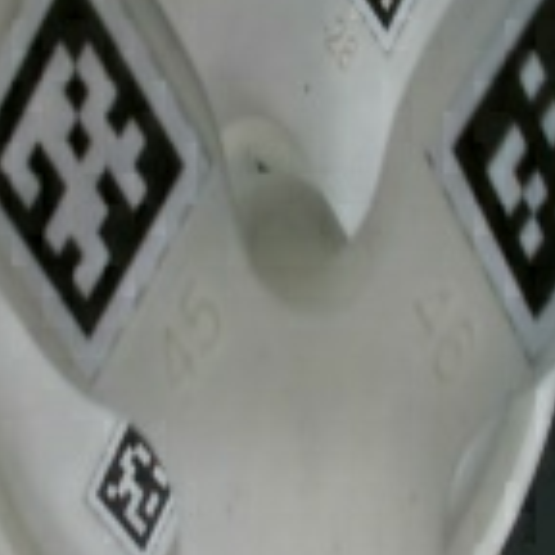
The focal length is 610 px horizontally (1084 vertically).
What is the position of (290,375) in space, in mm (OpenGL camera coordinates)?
(2, -8, -90)

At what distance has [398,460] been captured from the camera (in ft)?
0.306

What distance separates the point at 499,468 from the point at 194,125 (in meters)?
0.165

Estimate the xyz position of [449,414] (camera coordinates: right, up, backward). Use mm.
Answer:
(25, -12, -93)

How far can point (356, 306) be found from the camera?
89 mm

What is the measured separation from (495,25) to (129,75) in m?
0.049

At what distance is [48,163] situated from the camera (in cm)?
8.3

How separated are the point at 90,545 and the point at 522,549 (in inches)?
6.25

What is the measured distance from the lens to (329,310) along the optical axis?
89mm

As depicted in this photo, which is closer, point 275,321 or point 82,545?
point 275,321

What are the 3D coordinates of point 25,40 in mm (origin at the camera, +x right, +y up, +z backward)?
(-34, 18, -80)

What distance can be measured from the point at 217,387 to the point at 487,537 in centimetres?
15.3

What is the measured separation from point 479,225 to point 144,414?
50mm

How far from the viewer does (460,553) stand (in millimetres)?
218

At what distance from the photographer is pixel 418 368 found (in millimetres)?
91

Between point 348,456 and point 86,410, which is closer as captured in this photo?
point 348,456

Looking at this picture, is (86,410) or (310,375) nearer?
(310,375)

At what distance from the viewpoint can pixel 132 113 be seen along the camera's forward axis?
0.082m

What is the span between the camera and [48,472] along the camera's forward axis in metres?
0.204

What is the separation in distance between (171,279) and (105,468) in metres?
0.134

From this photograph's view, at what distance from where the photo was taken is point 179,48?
0.278 feet
